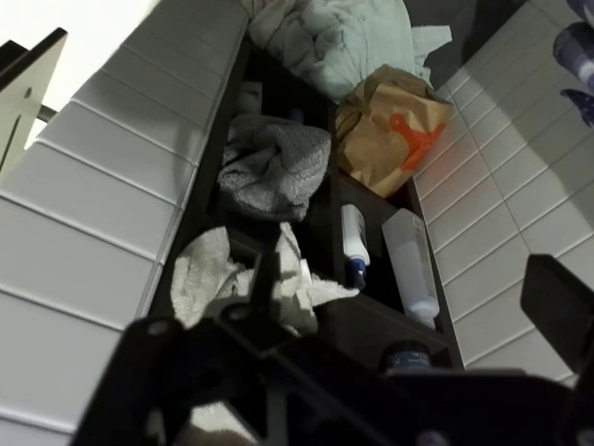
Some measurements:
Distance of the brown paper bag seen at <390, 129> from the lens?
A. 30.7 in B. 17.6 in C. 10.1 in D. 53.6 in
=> A
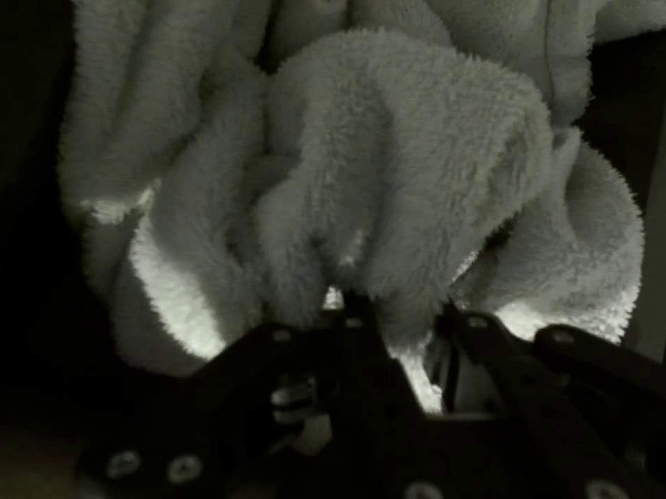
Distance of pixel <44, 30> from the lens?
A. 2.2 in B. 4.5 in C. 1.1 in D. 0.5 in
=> B
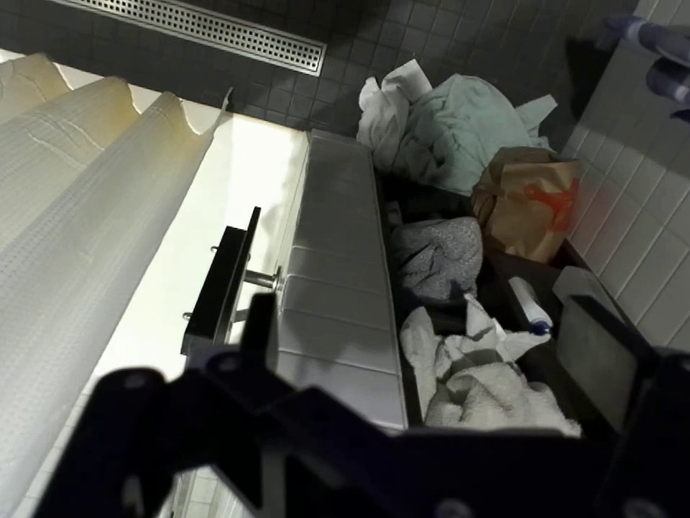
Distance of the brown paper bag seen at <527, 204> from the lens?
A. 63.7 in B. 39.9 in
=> B
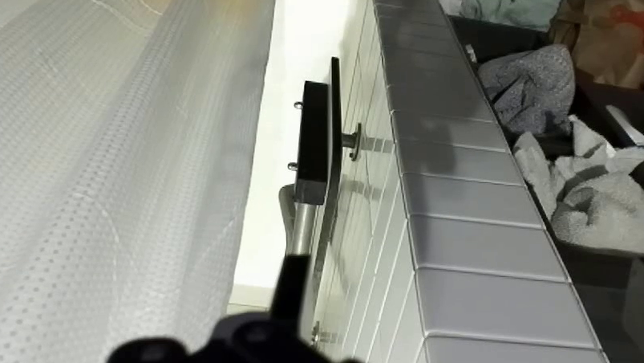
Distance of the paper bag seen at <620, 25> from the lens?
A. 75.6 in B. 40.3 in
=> B
